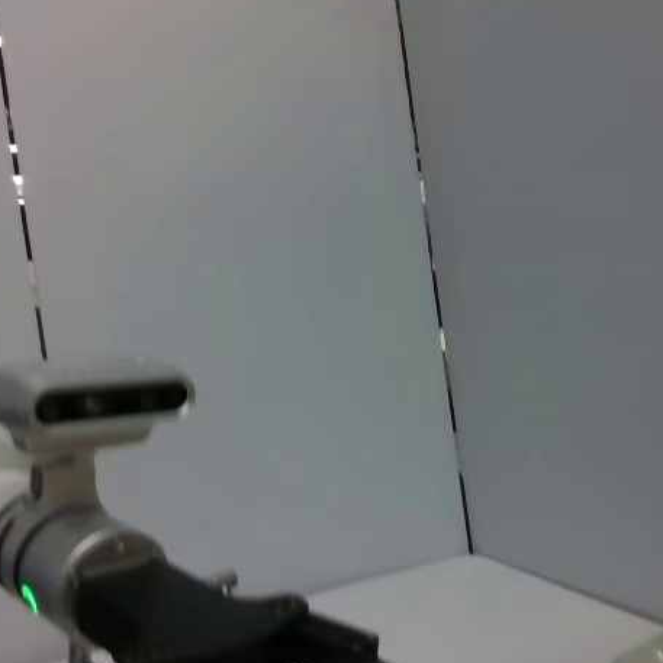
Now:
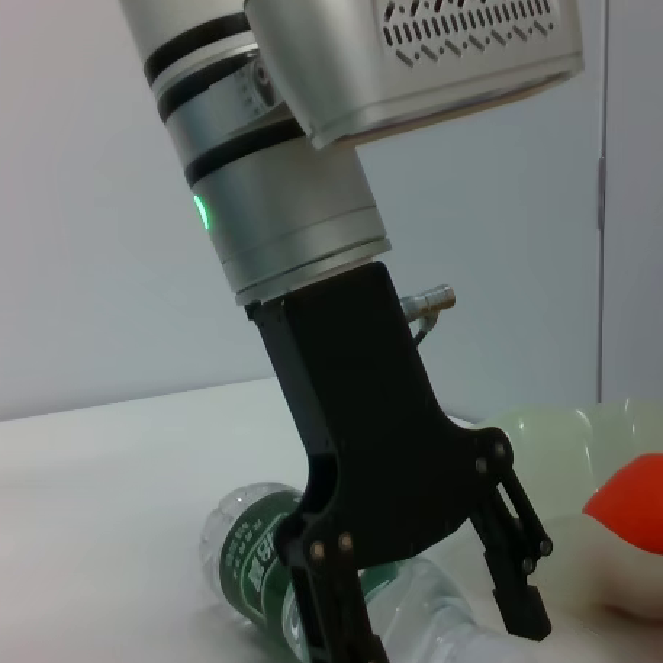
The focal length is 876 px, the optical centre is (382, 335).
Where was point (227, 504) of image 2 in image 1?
out of view
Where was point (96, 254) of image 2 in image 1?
[261, 455]
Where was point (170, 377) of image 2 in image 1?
[334, 565]
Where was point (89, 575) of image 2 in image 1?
out of view
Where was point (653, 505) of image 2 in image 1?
out of view
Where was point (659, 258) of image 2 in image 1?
out of view
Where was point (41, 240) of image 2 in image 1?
[213, 447]
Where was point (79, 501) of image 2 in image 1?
out of view
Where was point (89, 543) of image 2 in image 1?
out of view
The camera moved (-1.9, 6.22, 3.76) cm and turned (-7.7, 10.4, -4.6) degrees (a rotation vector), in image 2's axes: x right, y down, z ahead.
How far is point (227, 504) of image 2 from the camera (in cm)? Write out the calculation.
Match in image 1: out of view, so can't triangulate
Depth by eye ≈ 41.3 cm
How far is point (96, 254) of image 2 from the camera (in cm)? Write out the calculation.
Match in image 1: (261, 455)
Lens distortion: small
Corrected for the turn = (261, 455) rotated by (7.7, -10.4, 4.6) degrees = (90, 322)
Shift in y = 322 - 254 = 68 px
Pixels from centre = 322 - 335 = -13 px
Depth = (focal length × move down - pixels from centre × move ahead) / shift = (876 × 6.22 - (-13) × 3.76) / 68 = (5448.72 - (-48.88)) / 68 = 5497.6 / 68 = 80.8 cm
